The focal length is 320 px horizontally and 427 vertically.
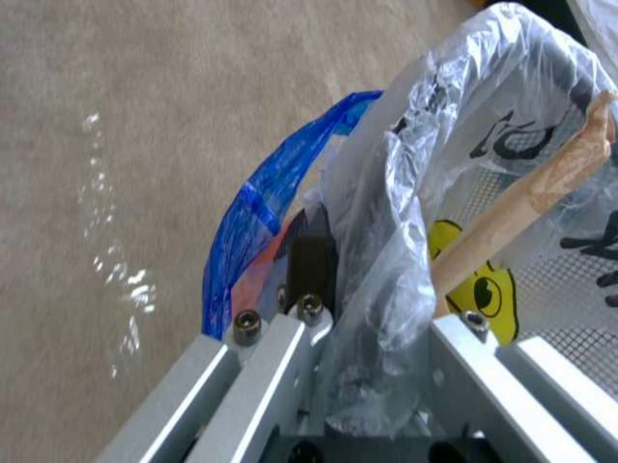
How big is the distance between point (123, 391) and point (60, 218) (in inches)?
7.03

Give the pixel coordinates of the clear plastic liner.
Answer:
[400,211]

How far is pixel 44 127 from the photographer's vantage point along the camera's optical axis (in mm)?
400

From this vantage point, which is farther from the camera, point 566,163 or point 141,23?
point 141,23

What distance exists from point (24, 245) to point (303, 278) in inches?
15.73

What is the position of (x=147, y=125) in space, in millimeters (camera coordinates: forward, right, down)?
(480, -247, -121)

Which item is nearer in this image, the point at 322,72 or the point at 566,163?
the point at 566,163

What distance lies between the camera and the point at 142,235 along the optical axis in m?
0.435

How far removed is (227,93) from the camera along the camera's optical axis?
58.1 centimetres

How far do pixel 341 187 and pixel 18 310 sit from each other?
39.2cm

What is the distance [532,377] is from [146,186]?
1.586 feet

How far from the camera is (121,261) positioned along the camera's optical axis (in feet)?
1.345

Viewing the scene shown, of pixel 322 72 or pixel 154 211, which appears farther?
pixel 322 72

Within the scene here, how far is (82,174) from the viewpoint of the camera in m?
0.413

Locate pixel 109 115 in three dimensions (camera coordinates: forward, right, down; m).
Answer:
(0.451, -0.288, -0.125)

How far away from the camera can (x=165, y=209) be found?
1.515 ft

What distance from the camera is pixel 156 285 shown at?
1.398ft

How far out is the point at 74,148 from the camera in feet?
1.359
